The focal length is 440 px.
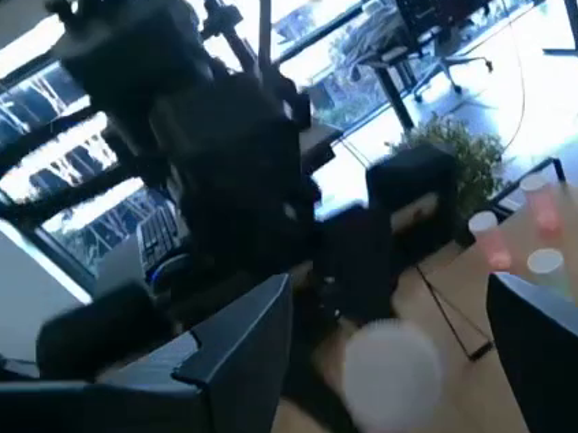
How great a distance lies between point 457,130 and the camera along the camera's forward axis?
60.1 cm

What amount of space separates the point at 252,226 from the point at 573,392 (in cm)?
14.1

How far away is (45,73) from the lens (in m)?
3.016

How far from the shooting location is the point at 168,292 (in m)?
0.189

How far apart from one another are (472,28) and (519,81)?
78.7cm

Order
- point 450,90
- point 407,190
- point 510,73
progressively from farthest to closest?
point 450,90
point 510,73
point 407,190

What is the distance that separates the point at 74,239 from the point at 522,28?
3.864 meters

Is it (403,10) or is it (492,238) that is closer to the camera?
(492,238)

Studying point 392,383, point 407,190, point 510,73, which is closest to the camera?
point 392,383

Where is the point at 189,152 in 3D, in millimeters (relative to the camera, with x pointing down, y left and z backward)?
(-25, 38, -182)

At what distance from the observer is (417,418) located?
15.8cm

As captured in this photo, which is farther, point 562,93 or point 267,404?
point 562,93

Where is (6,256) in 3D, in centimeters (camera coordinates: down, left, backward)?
(26.0, 183.4, -319.3)

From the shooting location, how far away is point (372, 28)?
2.360 meters

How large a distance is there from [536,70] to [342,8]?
1.538 m

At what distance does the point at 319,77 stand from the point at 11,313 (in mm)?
2714

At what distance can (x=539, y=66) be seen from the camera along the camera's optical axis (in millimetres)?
2906

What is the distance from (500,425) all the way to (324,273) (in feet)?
1.243

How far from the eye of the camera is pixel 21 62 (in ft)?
9.682

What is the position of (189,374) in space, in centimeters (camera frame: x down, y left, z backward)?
(2.1, 1.3, -6.3)

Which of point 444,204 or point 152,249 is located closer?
point 444,204

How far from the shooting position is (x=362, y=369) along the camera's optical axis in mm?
167

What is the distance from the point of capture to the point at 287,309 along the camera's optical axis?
9.7cm
